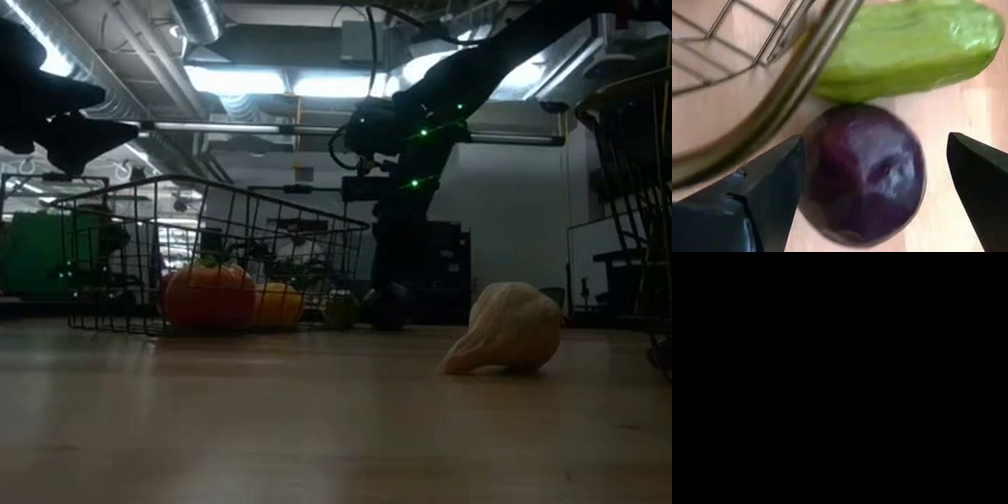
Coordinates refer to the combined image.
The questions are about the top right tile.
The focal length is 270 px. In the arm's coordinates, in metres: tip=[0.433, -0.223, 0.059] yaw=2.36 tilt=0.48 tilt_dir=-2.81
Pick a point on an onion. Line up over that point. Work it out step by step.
Onion: at (864, 171)
Going straight down, the gripper lands at: (869, 147)
Gap right in the picture ≈ -0.003 m
Gap up in the picture ≈ -0.010 m
Picture right, in the arm's axes = (cos(yaw), sin(yaw)) = (cos(2.36), sin(2.36)) = (-0.710, 0.704)
Picture up, in the arm's axes = (-sin(yaw), cos(yaw)) = (-0.704, -0.710)
Move = gap right × picture right + gap up × picture up = -0.003 × (-0.710, 0.704) + (-0.010) × (-0.704, -0.710) = (0.009, 0.005) m
Goal = tip + move = (0.433, -0.223) + (0.009, 0.005) = (0.442, -0.218) m
Distance to move = √(0.009² + 0.005²) = 0.010 m
Already lined up (within 0.02 m)? 0.010 < 0.02, so yes
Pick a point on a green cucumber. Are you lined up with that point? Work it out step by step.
Green cucumber: at (914, 43)
Going straight down, the gripper lands at: (869, 147)
Gap right in the picture ≈ 0.023 m
Gap up in the picture ≈ 0.048 m
Picture right, in the arm's axes = (cos(yaw), sin(yaw)) = (cos(2.36), sin(2.36)) = (-0.710, 0.704)
Picture up, in the arm's axes = (-sin(yaw), cos(yaw)) = (-0.704, -0.710)
Move = gap right × picture right + gap up × picture up = 0.023 × (-0.710, 0.704) + 0.048 × (-0.704, -0.710) = (-0.050, -0.018) m
Goal = tip + move = (0.433, -0.223) + (-0.050, -0.018) = (0.383, -0.241) m
Distance to move = √((-0.050)² + (-0.018)²) = 0.053 m
Lined up (within 0.02 m)? 0.053 ≥ 0.02, so no
